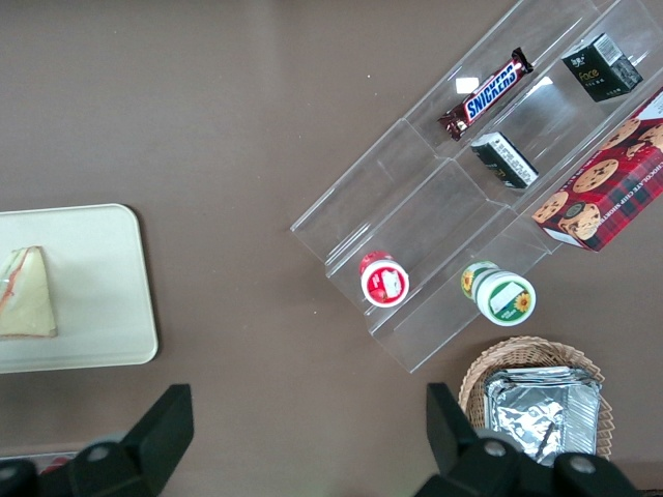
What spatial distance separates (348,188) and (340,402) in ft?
1.121

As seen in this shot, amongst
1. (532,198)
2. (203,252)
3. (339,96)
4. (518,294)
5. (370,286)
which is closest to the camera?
(518,294)

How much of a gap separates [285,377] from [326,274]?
18.3cm

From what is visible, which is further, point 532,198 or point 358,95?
point 358,95

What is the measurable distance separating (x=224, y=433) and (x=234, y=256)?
11.73 inches

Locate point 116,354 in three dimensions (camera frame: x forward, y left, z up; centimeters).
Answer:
(66.0, 35.3, -17.5)

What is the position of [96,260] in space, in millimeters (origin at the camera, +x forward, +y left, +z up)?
(632, 368, -23)

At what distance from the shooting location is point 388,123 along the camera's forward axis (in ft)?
1.931

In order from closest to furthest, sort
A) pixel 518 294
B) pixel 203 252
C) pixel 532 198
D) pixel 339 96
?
1. pixel 518 294
2. pixel 532 198
3. pixel 339 96
4. pixel 203 252

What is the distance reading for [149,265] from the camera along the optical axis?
0.633 metres

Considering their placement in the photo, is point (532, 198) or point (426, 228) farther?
point (426, 228)

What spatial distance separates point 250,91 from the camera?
0.586m

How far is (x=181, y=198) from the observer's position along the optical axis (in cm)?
61.6

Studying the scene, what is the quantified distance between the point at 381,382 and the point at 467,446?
580 mm

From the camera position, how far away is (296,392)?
26.08 inches

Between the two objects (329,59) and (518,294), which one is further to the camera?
(329,59)

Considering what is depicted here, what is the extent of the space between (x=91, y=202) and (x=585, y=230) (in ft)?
2.124

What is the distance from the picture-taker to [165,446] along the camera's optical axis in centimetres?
12.1

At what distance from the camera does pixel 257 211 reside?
617 millimetres

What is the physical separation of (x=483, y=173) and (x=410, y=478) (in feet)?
1.666

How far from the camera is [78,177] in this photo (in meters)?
0.613

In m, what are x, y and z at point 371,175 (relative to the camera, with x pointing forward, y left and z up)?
(0.600, -0.049, 0.102)

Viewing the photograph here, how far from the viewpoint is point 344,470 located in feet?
2.236
